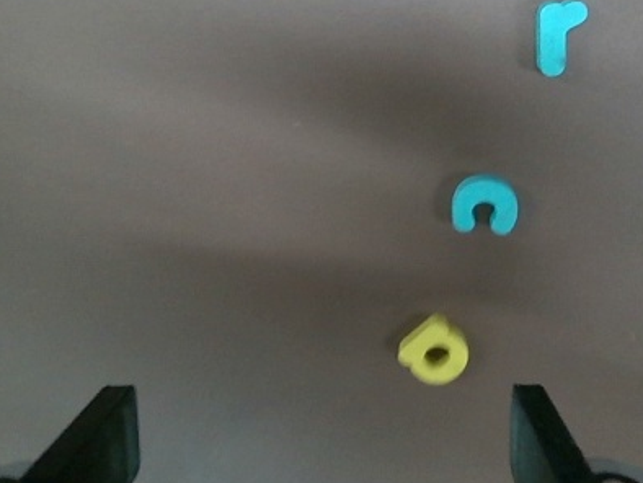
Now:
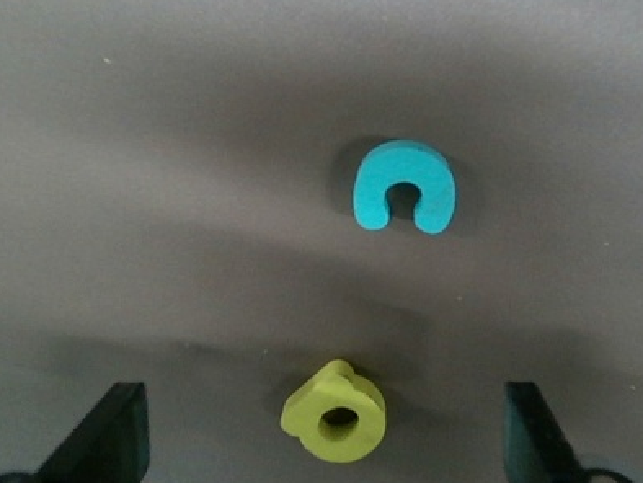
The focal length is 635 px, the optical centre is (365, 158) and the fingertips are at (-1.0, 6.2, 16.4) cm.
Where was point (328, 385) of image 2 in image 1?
[431, 331]
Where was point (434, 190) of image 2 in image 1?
[504, 207]
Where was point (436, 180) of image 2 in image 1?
[505, 201]
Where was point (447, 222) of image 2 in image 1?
[512, 228]
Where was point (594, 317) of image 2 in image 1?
[606, 291]
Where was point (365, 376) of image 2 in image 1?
[456, 324]
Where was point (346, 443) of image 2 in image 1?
[441, 370]
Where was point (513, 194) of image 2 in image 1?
[555, 210]
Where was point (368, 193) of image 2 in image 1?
[461, 208]
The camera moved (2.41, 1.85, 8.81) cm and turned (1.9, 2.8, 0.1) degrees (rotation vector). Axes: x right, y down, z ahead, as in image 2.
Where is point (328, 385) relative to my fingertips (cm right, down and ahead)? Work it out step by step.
Same point in image 1: (431, 331)
Lens distortion: small
Corrected for the turn = (431, 331) rotated by (-1.9, -2.8, -0.1) degrees = (401, 353)
Shift in x = 401 - 328 = 73 px
Pixels from centre = 401 - 365 = 36 px
Depth = (focal length * move right - pixels from centre * move ahead) / shift = (635 * 2.41 - 36 * 8.81) / 73 = (1530.35 - 317.16) / 73 = 1213.19 / 73 = 16.6 cm
Right of the camera = (x - centre x) * depth / focal length = (328 - 365) * 16.6 / 635 = -1.0 cm
Down from the camera = (y - centre y) * depth / focal length = (385 - 158) * 16.6 / 635 = 5.9 cm
From the fingertips = (right, down, depth) - fingertips = (-1.0, 5.9, 16.6) - (-1.0, 6.2, 16.4) = (0.0, -0.3, 0.2) cm
Would closing now pinch that exact spot? yes
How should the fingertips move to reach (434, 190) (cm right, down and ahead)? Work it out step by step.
Same point in image 1: (504, 207)
Lens distortion: small
Corrected for the turn = (504, 207) rotated by (-1.9, -2.8, -0.1) degrees = (472, 227)
Shift in x = 472 - 434 = 38 px
Pixels from centre = 472 - 365 = 107 px
Depth = (focal length * move right - pixels from centre * move ahead) / shift = (635 * 2.41 - 107 * 8.81) / 38 = (1530.35 - 942.67) / 38 = 587.68 / 38 = 15.5 cm
Right of the camera = (x - centre x) * depth / focal length = (434 - 365) * 15.5 / 635 = 1.7 cm
Down from the camera = (y - centre y) * depth / focal length = (190 - 158) * 15.5 / 635 = 0.8 cm
From the fingertips = (right, down, depth) - fingertips = (1.7, 0.8, 15.5) - (-1.0, 6.2, 16.4) = (2.7, -5.4, -0.9) cm
Would closing now pinch that exact spot? no
